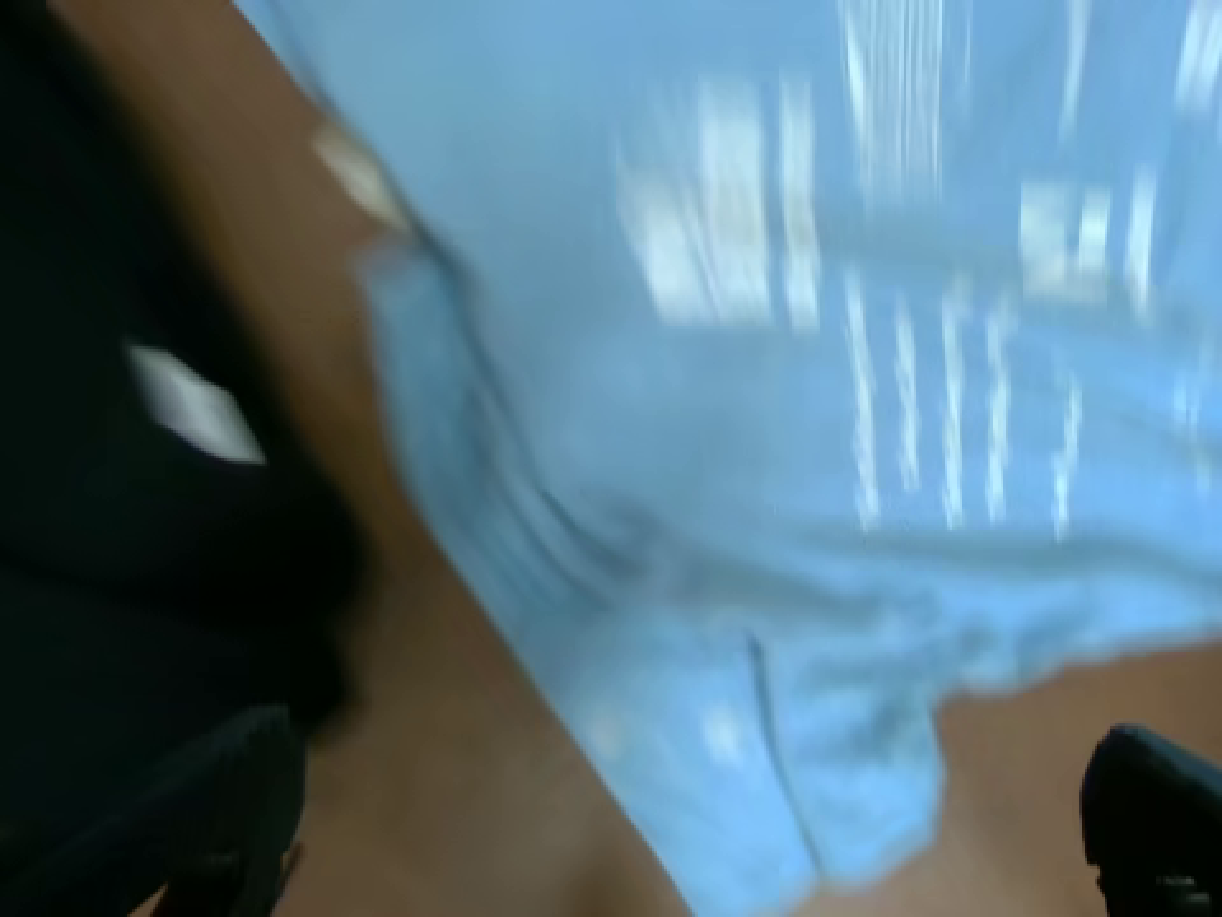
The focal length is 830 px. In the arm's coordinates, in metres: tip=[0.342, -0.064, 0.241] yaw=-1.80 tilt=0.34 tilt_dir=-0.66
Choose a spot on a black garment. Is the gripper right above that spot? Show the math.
Black garment: pixel (123, 571)
Spot straight below the gripper: (607, 452)
Gap right in the image ≈ -0.148 m
Gap up in the image ≈ -0.023 m
Image right, in the arm's axes = (cos(yaw), sin(yaw)) = (cos(-1.80), sin(-1.80)) = (-0.227, -0.974)
Image up, in the arm's axes = (-sin(yaw), cos(yaw)) = (0.974, -0.227)
Move = gap right × image right + gap up × image up = -0.148 × (-0.227, -0.974) + (-0.023) × (0.974, -0.227) = (0.011, 0.149) m
Goal = tip + move = (0.342, -0.064) + (0.011, 0.149) = (0.353, 0.085) m
Distance to move = √(0.011² + 0.149²) = 0.149 m
Lined up (within 0.02 m)? 0.149 ≥ 0.02, so no
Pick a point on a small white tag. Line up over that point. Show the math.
Small white tag: pixel (192, 406)
Spot straight below the gripper: (607, 452)
Gap right in the image ≈ -0.124 m
Gap up in the image ≈ 0.026 m
Image right, in the arm's axes = (cos(yaw), sin(yaw)) = (cos(-1.80), sin(-1.80)) = (-0.227, -0.974)
Image up, in the arm's axes = (-sin(yaw), cos(yaw)) = (0.974, -0.227)
Move = gap right × image right + gap up × image up = -0.124 × (-0.227, -0.974) + 0.026 × (0.974, -0.227) = (0.053, 0.115) m
Goal = tip + move = (0.342, -0.064) + (0.053, 0.115) = (0.395, 0.051) m
Distance to move = √(0.053² + 0.115²) = 0.127 m
Lined up before the move (within 0.02 m)? 0.127 ≥ 0.02, so no
